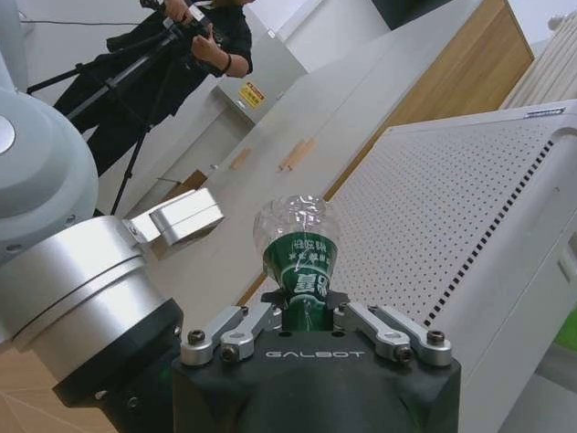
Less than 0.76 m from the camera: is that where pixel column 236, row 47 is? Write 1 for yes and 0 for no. 0
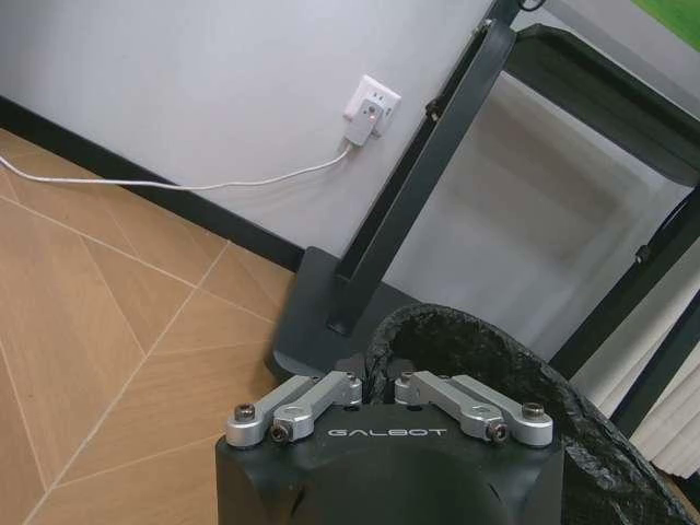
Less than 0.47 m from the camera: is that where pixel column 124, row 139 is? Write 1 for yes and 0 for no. 0
